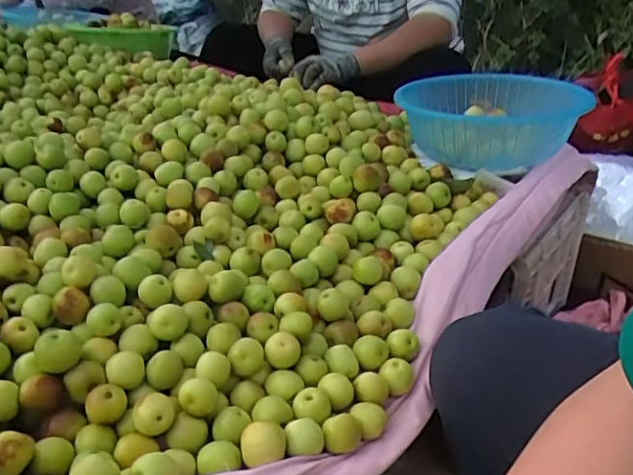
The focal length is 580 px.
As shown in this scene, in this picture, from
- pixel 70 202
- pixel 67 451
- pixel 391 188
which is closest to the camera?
pixel 67 451

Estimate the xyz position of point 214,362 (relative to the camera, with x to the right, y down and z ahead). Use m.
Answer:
(-0.088, 0.108, 0.498)

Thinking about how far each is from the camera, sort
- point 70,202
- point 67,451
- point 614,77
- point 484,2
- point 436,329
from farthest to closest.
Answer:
point 484,2
point 614,77
point 70,202
point 436,329
point 67,451

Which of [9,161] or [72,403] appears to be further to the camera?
[9,161]

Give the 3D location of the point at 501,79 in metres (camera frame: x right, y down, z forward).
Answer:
(0.323, -0.277, 1.034)

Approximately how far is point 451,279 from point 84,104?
833 mm

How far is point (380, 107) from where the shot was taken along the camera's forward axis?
106.9 centimetres

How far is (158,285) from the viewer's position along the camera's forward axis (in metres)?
0.558

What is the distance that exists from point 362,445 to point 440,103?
2.339 feet

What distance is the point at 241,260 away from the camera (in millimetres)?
651

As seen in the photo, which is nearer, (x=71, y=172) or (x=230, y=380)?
(x=230, y=380)

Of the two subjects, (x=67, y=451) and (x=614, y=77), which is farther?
(x=614, y=77)

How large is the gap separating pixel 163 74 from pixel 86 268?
2.559 feet

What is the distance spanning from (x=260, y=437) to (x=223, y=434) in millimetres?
36

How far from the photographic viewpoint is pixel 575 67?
7.645 ft

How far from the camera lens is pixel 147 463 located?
40.3 cm

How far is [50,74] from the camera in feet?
3.824

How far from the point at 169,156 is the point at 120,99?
41.0 cm

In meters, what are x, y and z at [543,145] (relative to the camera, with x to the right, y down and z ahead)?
(0.334, -0.136, 0.874)

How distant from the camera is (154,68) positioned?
1233 mm

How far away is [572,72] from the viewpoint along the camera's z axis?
7.693 feet

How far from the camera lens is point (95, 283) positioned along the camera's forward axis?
535 mm

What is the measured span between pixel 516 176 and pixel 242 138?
1.357 ft
